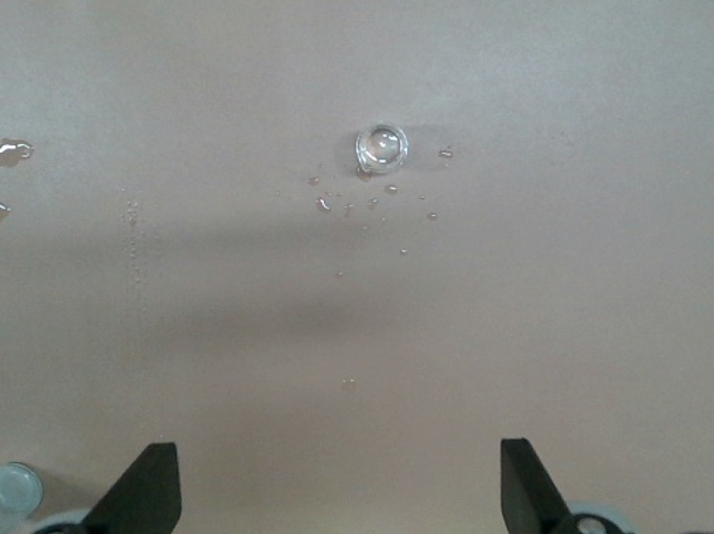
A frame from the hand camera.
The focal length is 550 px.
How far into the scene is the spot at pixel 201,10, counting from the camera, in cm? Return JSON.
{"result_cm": 57.0}

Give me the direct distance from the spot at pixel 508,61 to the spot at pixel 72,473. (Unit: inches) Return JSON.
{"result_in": 28.4}

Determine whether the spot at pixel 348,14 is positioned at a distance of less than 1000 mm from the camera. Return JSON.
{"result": true}

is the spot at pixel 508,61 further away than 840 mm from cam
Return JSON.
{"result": false}

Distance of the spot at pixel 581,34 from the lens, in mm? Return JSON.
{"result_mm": 552}

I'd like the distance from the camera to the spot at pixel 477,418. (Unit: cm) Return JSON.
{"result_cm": 65.6}

